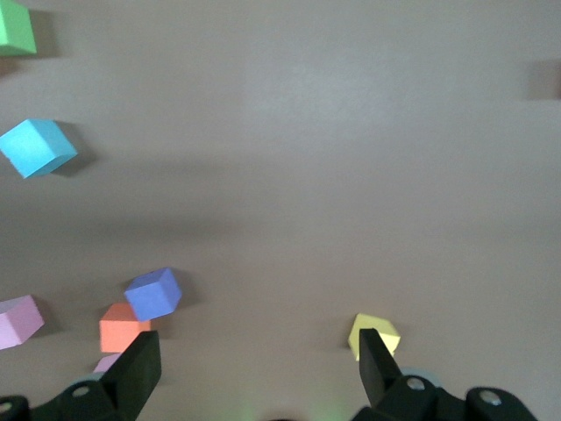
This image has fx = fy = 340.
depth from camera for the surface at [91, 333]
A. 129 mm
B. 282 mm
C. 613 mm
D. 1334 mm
C. 613 mm
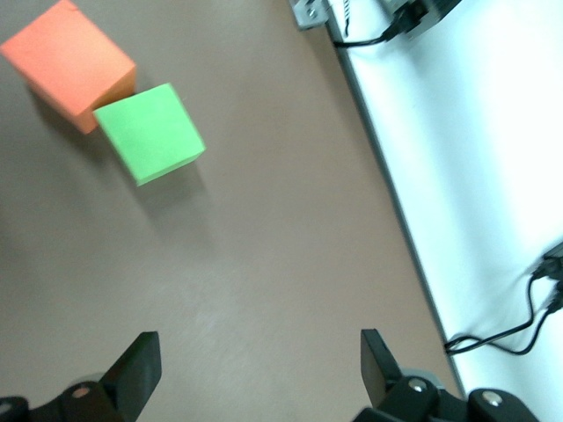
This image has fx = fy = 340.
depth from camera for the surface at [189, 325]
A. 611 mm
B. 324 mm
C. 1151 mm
B. 324 mm
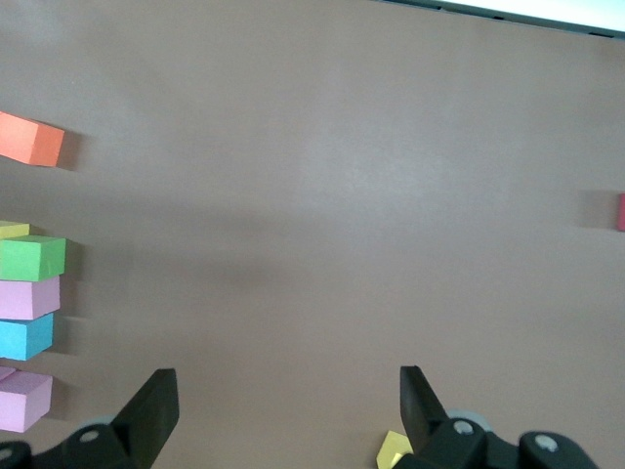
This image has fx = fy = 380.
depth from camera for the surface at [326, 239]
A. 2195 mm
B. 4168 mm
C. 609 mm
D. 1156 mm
C. 609 mm
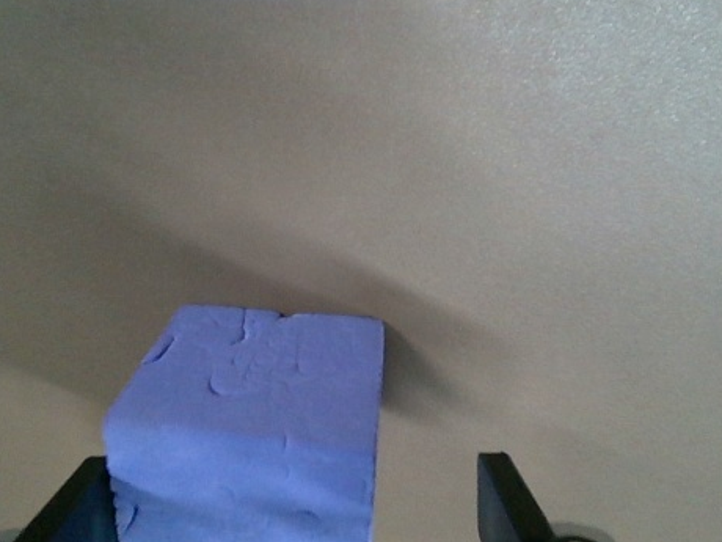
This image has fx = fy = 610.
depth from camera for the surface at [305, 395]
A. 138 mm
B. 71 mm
A. 138 mm
